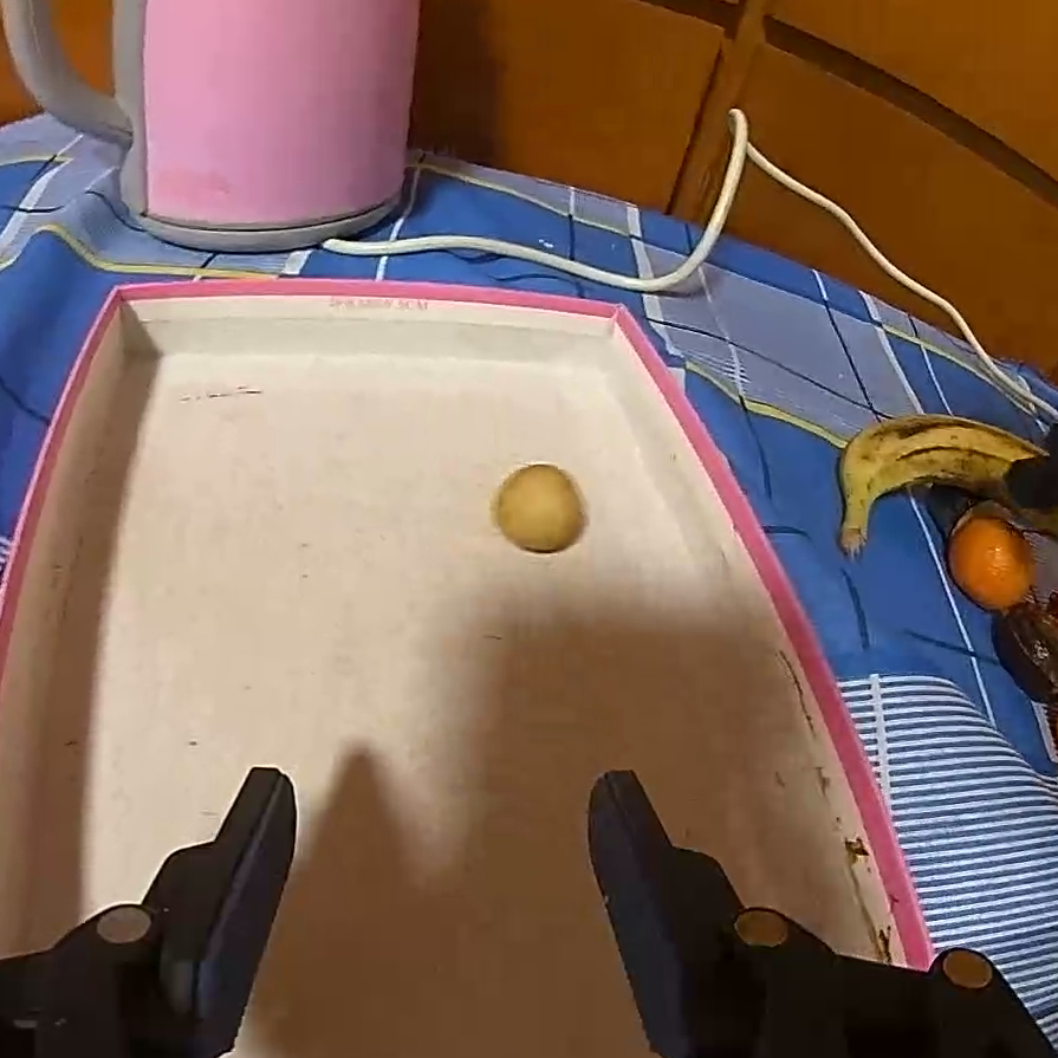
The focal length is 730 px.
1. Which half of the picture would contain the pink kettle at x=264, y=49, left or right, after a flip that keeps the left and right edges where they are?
left
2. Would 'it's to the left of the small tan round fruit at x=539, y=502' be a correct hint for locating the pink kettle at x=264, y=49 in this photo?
yes
